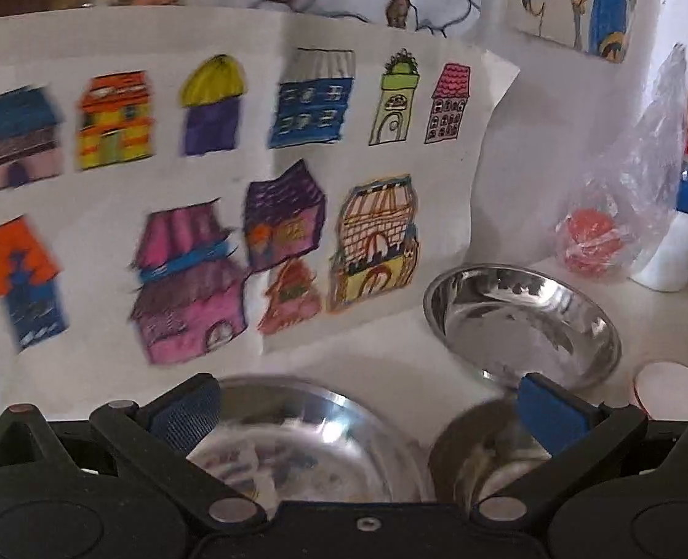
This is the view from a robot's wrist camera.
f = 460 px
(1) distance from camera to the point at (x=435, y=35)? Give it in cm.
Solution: 29.0
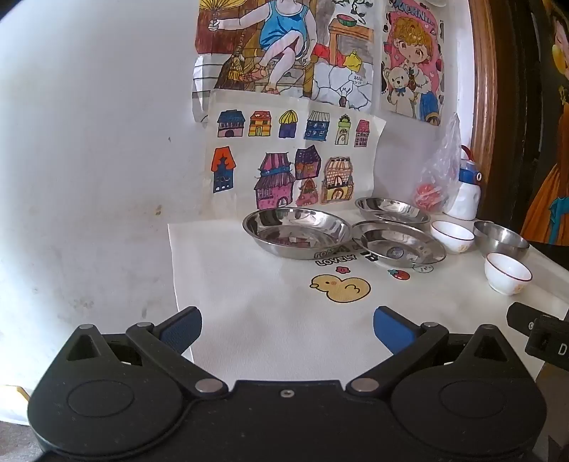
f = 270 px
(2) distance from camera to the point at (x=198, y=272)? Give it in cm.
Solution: 32.4
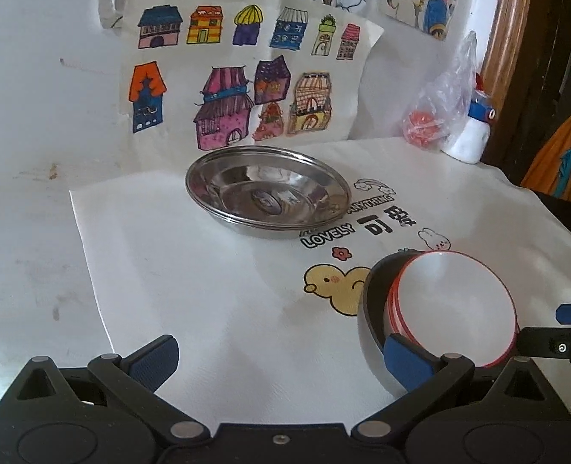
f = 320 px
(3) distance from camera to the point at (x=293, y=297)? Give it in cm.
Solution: 24.7
